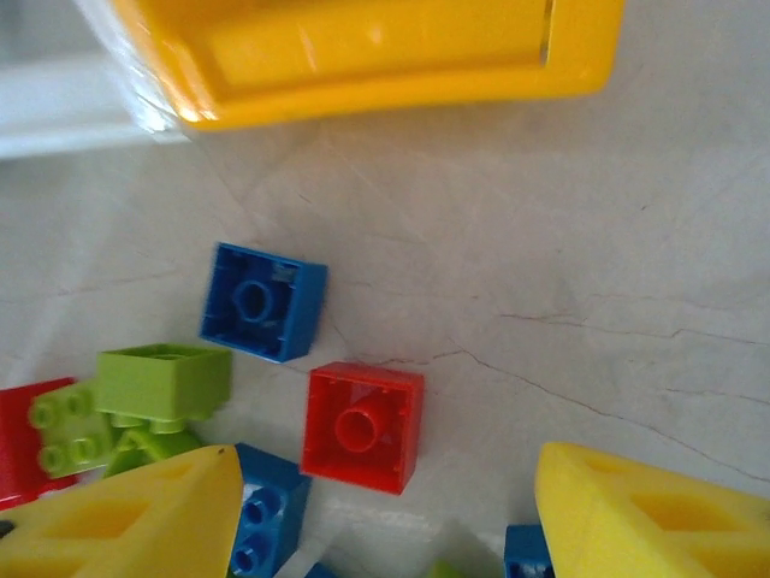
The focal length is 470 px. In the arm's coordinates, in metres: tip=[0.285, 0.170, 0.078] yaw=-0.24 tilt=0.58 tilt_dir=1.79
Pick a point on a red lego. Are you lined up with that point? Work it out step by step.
Red lego: pixel (365, 410)
Spot straight below the gripper: (439, 409)
Gap right in the picture ~ -0.018 m
Gap up in the picture ~ 0.003 m
Picture right, in the arm's axes = (cos(yaw), sin(yaw)) = (cos(-0.24), sin(-0.24)) = (0.971, -0.238)
Picture up, in the arm's axes = (-sin(yaw), cos(yaw)) = (0.238, 0.971)
Move = gap right * picture right + gap up * picture up = -0.018 * (0.971, -0.238) + 0.003 * (0.238, 0.971) = (-0.017, 0.007) m
Goal = tip + move = (0.285, 0.170) + (-0.017, 0.007) = (0.268, 0.177) m
Length of the move = sqrt((-0.017)**2 + 0.007**2) = 0.018 m
Lined up (within 0.02 m)? 0.018 < 0.02, so yes
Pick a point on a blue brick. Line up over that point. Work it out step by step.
Blue brick: pixel (266, 298)
Spot straight below the gripper: (439, 409)
Gap right in the picture ~ -0.055 m
Gap up in the picture ~ 0.037 m
Picture right, in the arm's axes = (cos(yaw), sin(yaw)) = (cos(-0.24), sin(-0.24)) = (0.971, -0.238)
Picture up, in the arm's axes = (-sin(yaw), cos(yaw)) = (0.238, 0.971)
Move = gap right * picture right + gap up * picture up = -0.055 * (0.971, -0.238) + 0.037 * (0.238, 0.971) = (-0.045, 0.049) m
Goal = tip + move = (0.285, 0.170) + (-0.045, 0.049) = (0.240, 0.219) m
Length of the move = sqrt((-0.045)**2 + 0.049**2) = 0.067 m
Lined up before the move (within 0.02 m)? 0.067 >= 0.02, so no
